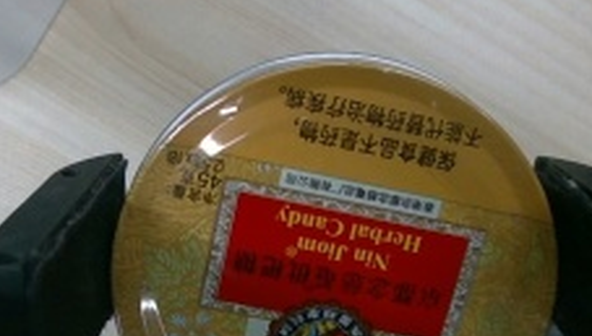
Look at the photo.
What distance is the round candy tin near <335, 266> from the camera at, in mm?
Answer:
81 millimeters.
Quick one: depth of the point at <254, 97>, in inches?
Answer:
3.0 inches.
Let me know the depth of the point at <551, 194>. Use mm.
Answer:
90 millimeters.
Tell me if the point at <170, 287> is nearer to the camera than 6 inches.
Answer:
Yes.
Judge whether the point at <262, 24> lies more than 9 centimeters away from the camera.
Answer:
Yes.
